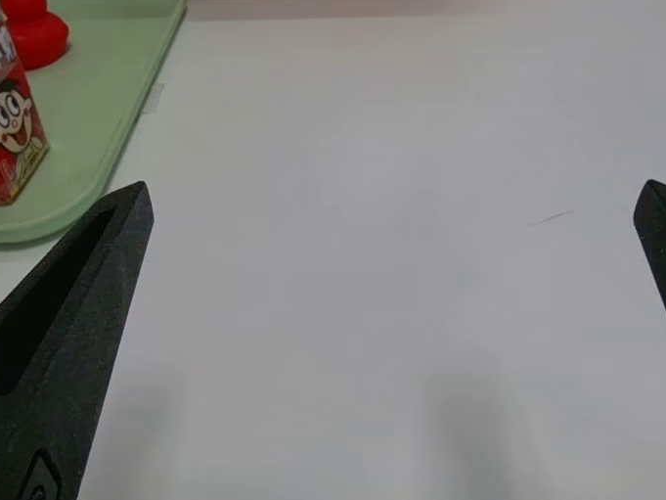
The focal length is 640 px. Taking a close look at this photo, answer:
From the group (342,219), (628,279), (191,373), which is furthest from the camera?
(342,219)

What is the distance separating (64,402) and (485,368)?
160 millimetres

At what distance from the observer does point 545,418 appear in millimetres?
201

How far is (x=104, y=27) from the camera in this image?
40.5cm

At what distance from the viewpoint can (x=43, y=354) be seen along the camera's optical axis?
0.08 m

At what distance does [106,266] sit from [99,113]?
0.26m

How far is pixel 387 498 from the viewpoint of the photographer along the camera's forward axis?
0.19 meters

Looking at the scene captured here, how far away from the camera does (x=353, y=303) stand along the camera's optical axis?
238 millimetres

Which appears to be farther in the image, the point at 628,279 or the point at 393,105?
the point at 393,105

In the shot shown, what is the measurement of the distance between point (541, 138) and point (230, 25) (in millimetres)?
216

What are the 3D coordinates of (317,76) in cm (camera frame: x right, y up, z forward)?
(-0.9, 9.9, 35.9)

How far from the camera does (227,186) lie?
0.950 ft

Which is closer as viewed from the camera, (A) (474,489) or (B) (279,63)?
(A) (474,489)

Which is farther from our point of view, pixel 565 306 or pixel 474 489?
pixel 565 306

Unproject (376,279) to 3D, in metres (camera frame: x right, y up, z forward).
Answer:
(0.017, -0.011, 0.245)

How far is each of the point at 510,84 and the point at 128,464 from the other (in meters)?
0.27

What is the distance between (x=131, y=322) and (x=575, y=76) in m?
0.27

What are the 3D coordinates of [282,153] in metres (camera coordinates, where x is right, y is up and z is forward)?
(-0.025, 0.047, 0.307)

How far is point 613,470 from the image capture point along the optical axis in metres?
0.19

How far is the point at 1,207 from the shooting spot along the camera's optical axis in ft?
0.92

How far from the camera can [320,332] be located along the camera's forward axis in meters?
0.23

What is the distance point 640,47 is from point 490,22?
91 mm

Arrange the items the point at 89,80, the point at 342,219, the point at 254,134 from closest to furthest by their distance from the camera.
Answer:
the point at 342,219, the point at 254,134, the point at 89,80
